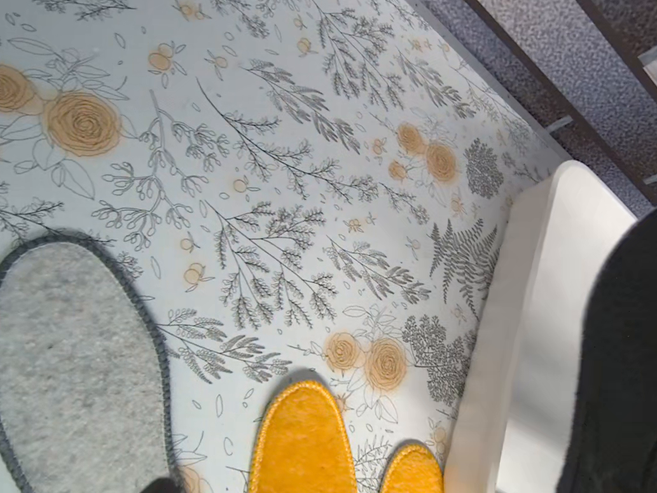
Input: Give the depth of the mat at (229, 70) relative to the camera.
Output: around 13.2 in
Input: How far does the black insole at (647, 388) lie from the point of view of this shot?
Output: around 8.2 in
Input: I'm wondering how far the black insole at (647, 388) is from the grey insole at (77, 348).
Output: around 12.2 in
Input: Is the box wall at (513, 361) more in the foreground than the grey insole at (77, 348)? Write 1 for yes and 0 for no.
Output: 0
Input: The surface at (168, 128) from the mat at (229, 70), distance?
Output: around 2.6 in
